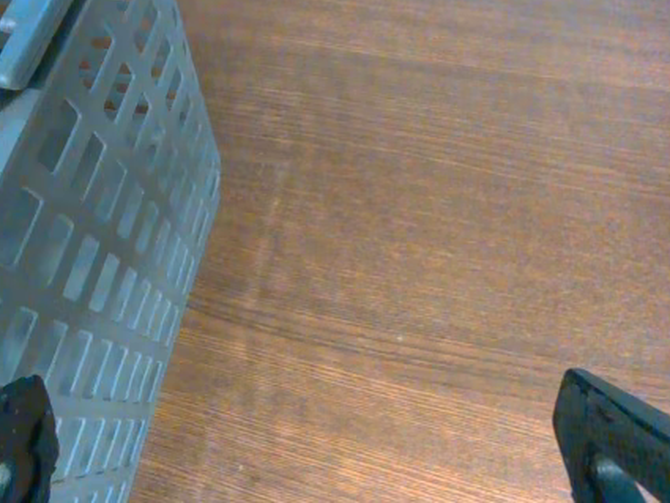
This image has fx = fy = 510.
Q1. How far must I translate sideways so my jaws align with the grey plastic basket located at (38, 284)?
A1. Looks like 9.9 cm to the left.

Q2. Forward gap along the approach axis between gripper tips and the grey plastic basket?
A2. Still 8.7 cm.

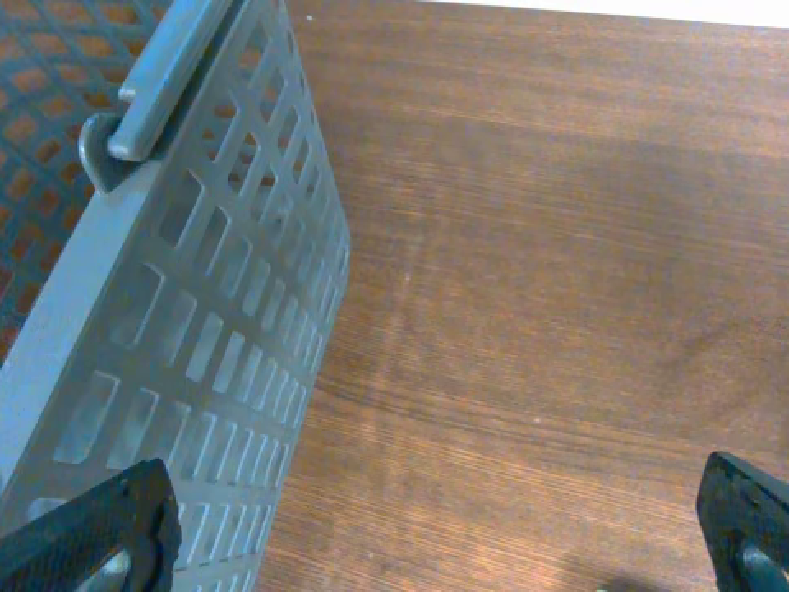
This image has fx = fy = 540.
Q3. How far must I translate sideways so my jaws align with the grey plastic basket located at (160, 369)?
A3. Looks like 9.9 cm to the left.

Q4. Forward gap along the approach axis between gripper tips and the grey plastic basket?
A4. Still 8.7 cm.

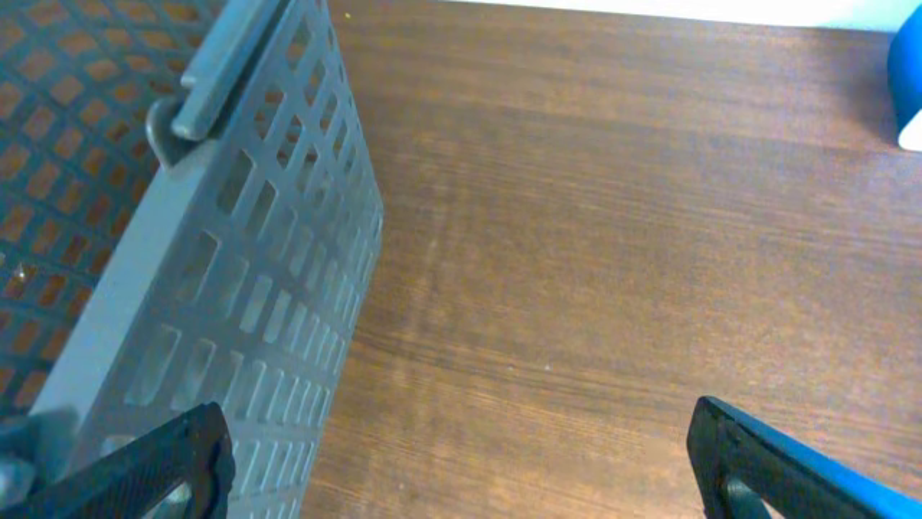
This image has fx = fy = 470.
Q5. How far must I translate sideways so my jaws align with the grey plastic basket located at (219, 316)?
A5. Looks like 9.7 cm to the left.

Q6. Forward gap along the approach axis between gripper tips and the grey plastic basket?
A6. Still 8.6 cm.

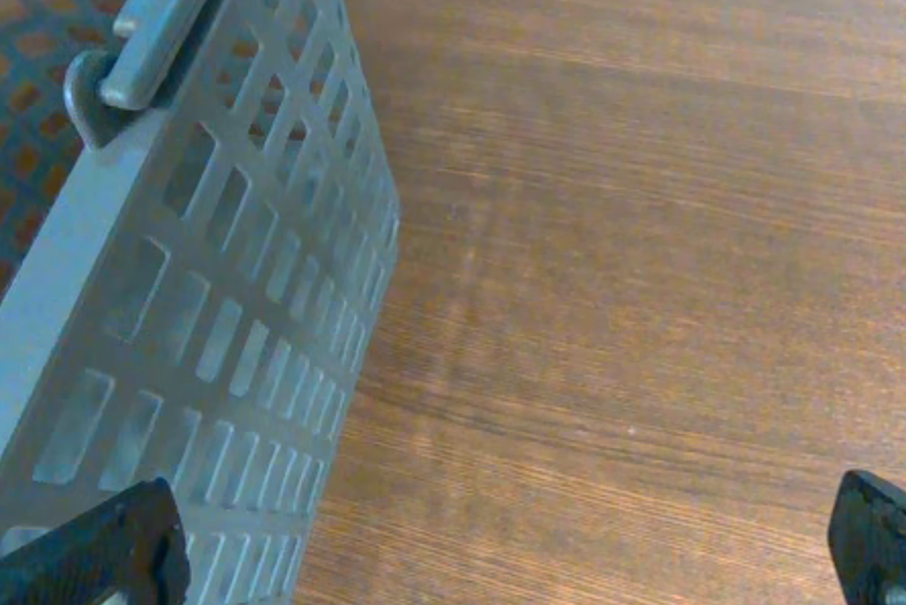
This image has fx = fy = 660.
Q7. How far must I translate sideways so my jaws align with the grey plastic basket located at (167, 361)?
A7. Looks like 9.7 cm to the left.

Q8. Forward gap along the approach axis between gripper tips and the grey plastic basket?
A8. Still 8.7 cm.

